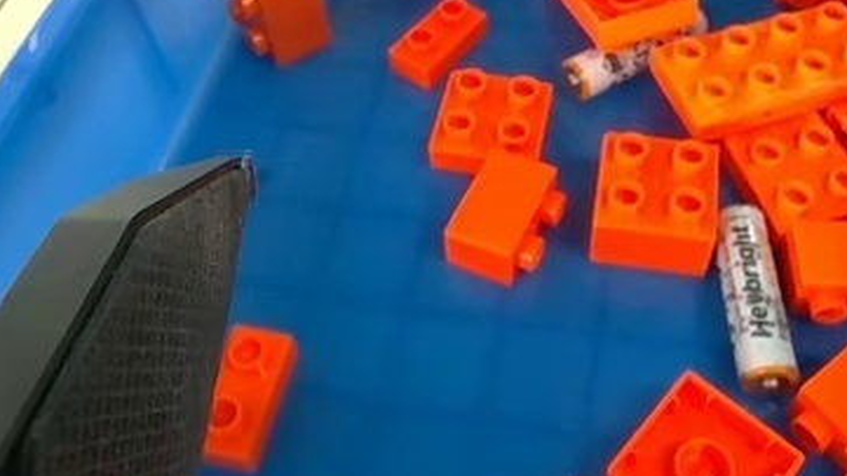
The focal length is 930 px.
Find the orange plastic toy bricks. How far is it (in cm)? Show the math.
Position in the image: (658, 200)
Endpoints: (649, 268), (666, 140)
Apparent size = sqrt((666 - 649)^2 + (268 - 140)^2) = 129 px
Real size ≈ 3.3 cm
Depth = focal length * real size / apparent size = 930 * 3.3 / 129 = 23.8 cm
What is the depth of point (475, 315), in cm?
22.6
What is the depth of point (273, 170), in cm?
25.3
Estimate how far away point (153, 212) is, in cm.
7.7
